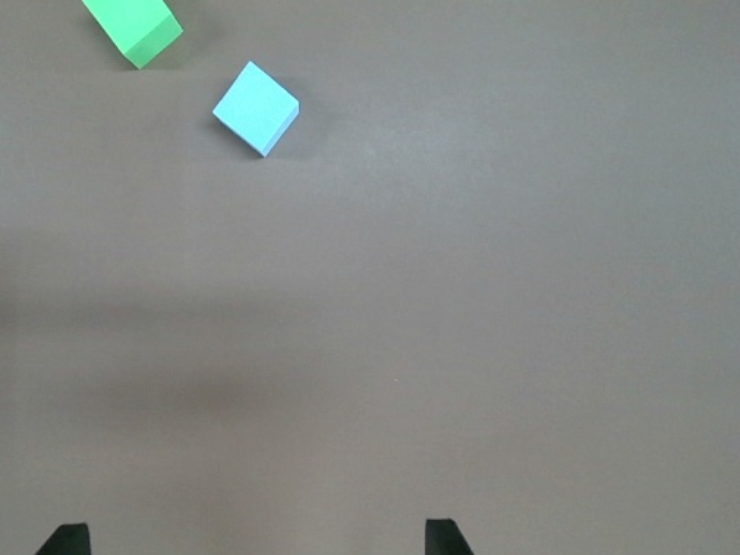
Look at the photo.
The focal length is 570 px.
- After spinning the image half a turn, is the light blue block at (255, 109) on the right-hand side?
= yes
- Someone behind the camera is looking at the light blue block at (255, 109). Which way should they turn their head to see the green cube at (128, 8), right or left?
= left
